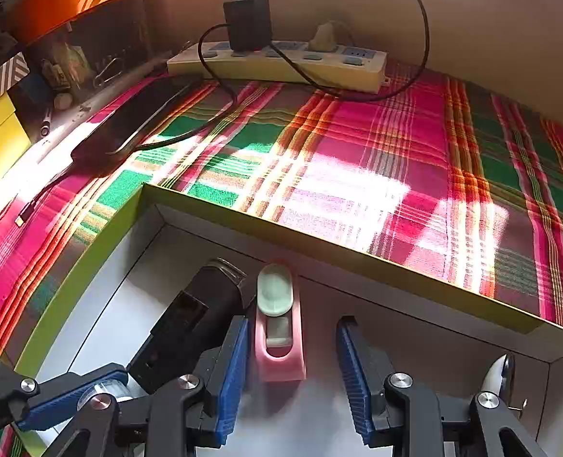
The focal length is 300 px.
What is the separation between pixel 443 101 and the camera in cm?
25.7

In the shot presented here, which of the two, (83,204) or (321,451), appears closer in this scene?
(321,451)

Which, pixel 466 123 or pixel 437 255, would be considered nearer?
pixel 437 255

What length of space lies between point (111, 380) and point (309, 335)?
0.092 meters

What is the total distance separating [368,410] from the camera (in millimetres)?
65

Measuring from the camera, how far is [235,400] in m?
0.083

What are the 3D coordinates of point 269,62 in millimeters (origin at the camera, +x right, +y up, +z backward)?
(-14, 174, -275)

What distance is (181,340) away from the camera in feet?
0.354

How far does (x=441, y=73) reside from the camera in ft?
1.011

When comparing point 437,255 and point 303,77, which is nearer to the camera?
point 437,255

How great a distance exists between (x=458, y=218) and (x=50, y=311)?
0.232 meters

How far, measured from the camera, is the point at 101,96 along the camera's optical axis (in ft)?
1.150

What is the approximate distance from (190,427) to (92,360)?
99 millimetres

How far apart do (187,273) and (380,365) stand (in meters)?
0.107

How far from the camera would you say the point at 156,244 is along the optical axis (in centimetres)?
16.3

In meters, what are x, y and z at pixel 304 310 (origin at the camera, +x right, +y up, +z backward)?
(0.011, -0.038, -0.133)

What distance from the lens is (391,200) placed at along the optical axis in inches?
6.81
